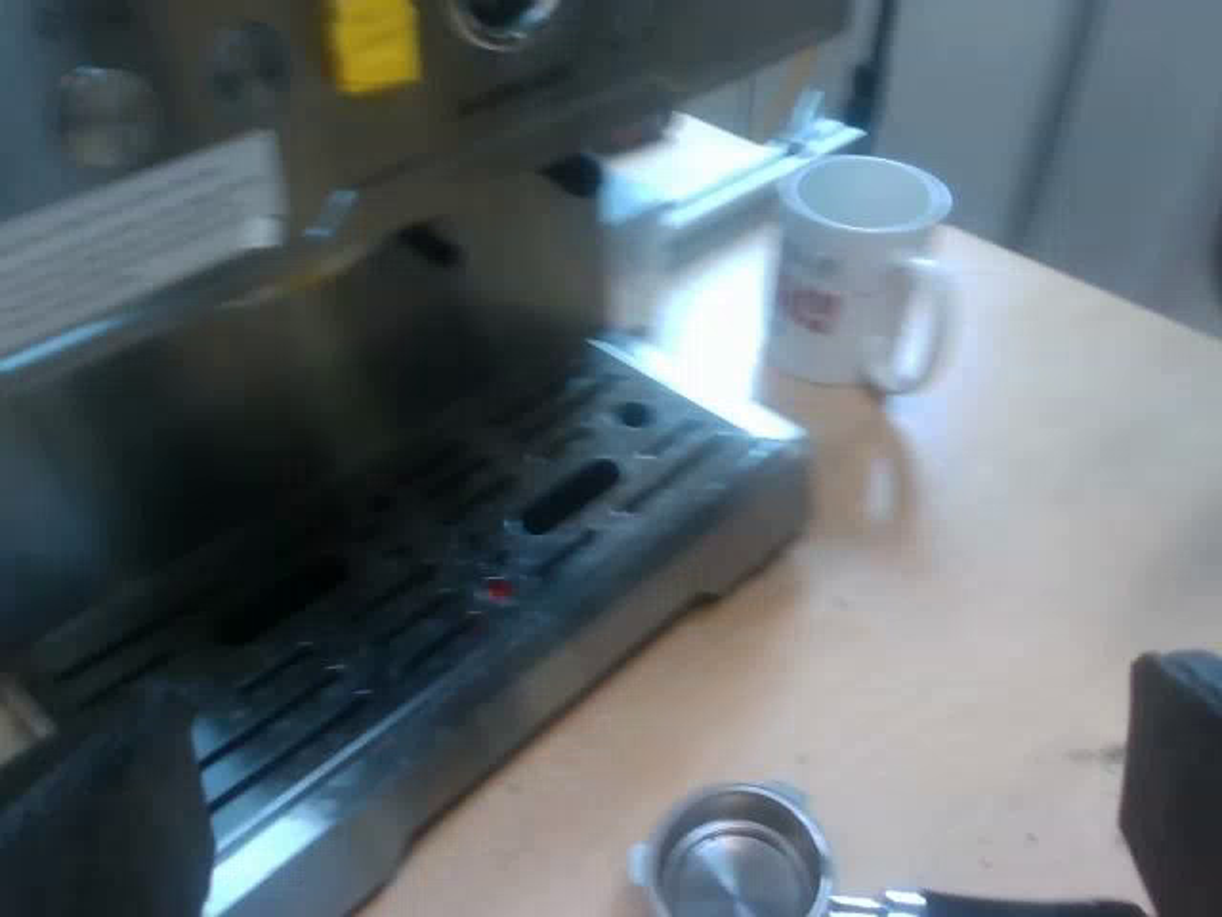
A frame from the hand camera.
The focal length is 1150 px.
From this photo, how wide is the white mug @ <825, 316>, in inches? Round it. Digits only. 3
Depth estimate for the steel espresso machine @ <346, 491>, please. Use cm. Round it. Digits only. 46
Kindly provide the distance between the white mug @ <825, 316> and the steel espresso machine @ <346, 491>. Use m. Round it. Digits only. 0.27
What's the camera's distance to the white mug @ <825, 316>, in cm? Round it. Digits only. 59
